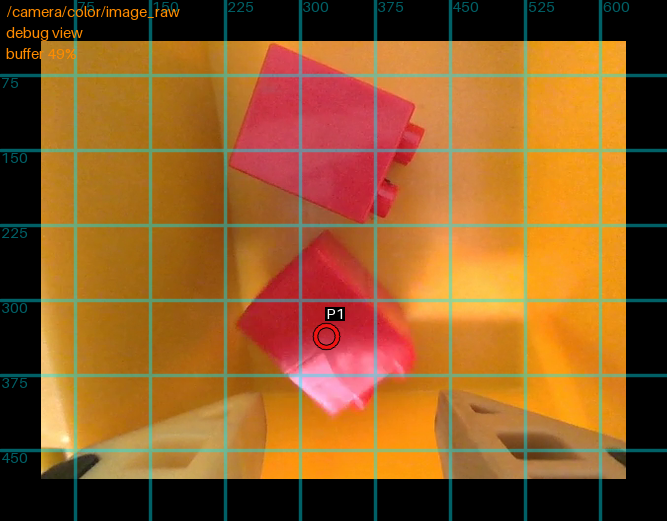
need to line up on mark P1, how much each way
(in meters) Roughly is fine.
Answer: left by 0.01m; up by 0.01m
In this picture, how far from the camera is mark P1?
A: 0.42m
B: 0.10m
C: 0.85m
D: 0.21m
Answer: B
